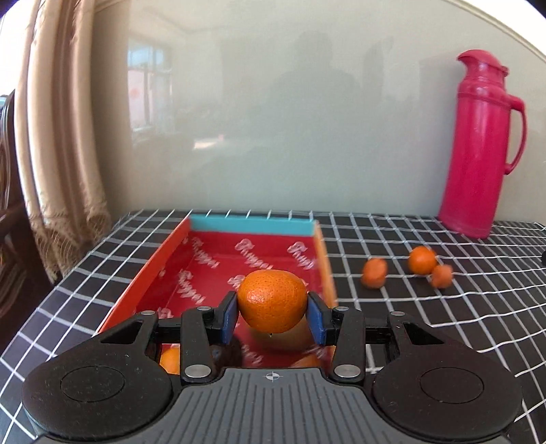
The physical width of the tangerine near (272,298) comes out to 3.6 cm.
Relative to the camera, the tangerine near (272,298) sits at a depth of 12.3 cm.
